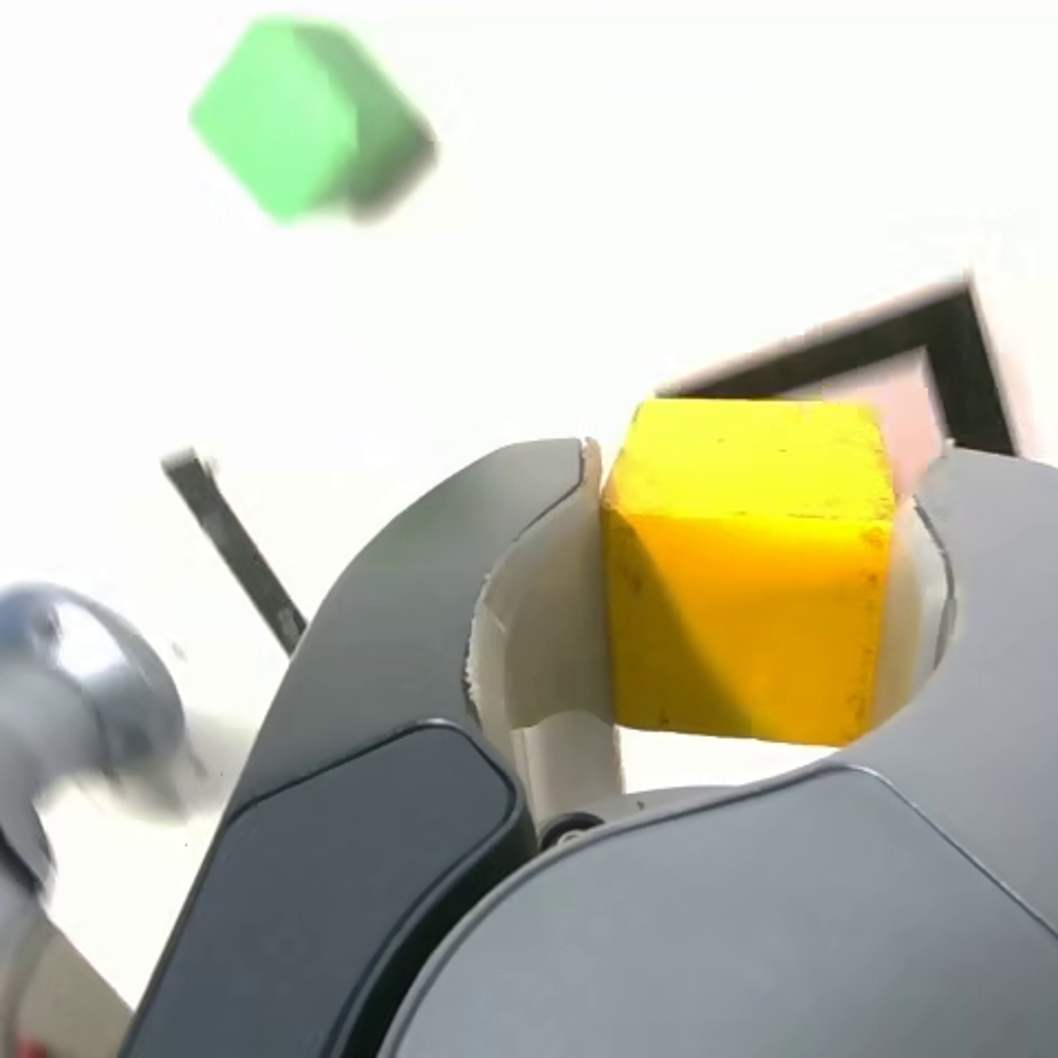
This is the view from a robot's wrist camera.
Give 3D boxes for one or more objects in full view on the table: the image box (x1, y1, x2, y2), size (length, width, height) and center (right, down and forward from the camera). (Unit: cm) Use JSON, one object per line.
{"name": "green cube", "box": [192, 18, 432, 220], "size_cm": [4.1, 3.8, 4.1], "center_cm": [-5.5, -11.0, 23.8]}

